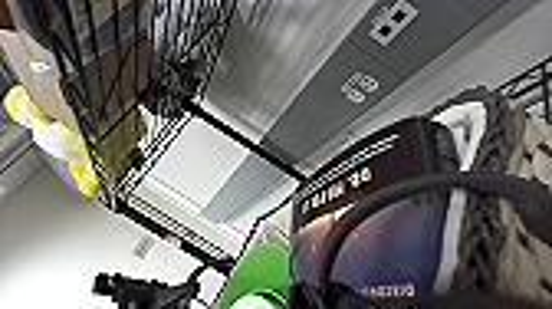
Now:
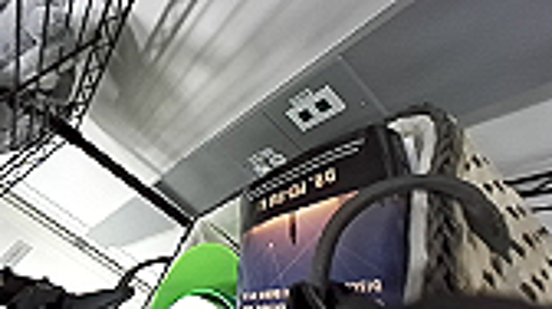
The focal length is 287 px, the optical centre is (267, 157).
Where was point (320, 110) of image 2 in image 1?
[397, 21]
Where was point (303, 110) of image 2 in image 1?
[383, 26]
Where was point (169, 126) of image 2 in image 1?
[269, 85]
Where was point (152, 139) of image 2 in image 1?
[255, 102]
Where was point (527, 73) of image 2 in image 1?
out of view
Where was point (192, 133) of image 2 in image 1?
[288, 85]
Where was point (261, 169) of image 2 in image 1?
[353, 96]
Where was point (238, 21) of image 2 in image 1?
out of view
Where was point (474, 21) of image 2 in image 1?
out of view
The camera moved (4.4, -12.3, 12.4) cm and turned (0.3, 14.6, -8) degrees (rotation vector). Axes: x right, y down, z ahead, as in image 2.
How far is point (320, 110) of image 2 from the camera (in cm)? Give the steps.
Match in image 1: (397, 21)
Lens distortion: small
Without the rotation = (397, 21) rotated by (-0.3, -14.6, 8) degrees = (332, 47)
Shift in y = 47 - 110 = -63 px
Pixels from centre = 47 - 157 = -110 px
Depth = (focal length * move down - pixels from centre * move ahead) / shift = (287 * (-12.3) - (-110) * 12.4) / (-63) = (-3530.1 - (-1364)) / (-63) = -2166.1 / (-63) = 34.4 cm
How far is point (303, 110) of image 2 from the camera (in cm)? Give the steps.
Match in image 1: (383, 26)
Lens distortion: small
Without the rotation = (383, 26) rotated by (-0.3, -14.6, 8) degrees = (320, 48)
Shift in y = 48 - 110 = -62 px
Pixels from centre = 48 - 157 = -109 px
Depth = (focal length * move down - pixels from centre * move ahead) / shift = (287 * (-12.3) - (-109) * 12.4) / (-62) = (-3530.1 - (-1351.6)) / (-62) = -2178.5 / (-62) = 35.1 cm
